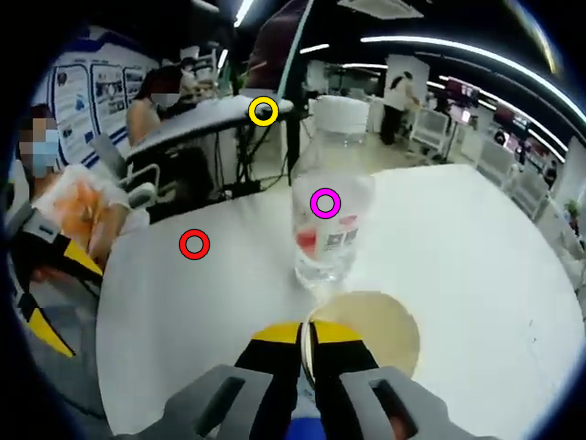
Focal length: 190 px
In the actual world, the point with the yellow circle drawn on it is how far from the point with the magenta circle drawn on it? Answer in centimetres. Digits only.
20.0
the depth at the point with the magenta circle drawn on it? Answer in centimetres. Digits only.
12.1
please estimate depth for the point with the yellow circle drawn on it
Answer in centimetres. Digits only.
23.4
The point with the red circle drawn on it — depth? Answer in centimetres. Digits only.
24.1
